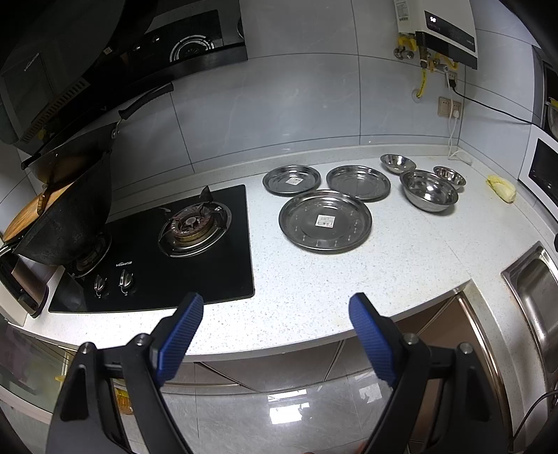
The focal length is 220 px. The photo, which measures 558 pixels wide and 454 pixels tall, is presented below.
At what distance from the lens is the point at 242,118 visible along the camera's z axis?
587 millimetres

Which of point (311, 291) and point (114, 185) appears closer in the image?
point (311, 291)

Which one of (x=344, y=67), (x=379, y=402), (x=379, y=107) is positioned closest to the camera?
(x=344, y=67)

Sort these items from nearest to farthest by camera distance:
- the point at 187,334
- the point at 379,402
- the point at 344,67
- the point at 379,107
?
the point at 187,334 < the point at 344,67 < the point at 379,107 < the point at 379,402

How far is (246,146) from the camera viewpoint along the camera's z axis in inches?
25.50

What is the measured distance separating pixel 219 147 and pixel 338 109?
1.311ft

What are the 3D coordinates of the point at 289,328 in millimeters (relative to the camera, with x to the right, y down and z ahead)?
(16, 153, 304)

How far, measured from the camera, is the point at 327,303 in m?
0.33

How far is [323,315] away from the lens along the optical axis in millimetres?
313

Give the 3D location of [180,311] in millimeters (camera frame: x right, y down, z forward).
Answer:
(-46, 39, 88)

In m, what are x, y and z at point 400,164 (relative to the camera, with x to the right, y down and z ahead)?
(0.417, -0.218, 0.642)

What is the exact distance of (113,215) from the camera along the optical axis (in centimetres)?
65.1

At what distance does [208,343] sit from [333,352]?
280 millimetres

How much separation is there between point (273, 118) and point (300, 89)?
124mm

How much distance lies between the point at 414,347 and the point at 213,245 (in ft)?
1.45

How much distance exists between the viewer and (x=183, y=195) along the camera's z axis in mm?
661

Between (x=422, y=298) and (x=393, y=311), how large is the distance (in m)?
0.06

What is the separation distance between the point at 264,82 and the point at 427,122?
65.5 cm

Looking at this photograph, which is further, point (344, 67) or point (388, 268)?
point (344, 67)

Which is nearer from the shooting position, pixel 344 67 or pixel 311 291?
pixel 311 291

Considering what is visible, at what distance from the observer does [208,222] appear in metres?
0.49

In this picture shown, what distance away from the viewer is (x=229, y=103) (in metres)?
0.55

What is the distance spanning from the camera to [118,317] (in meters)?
0.33
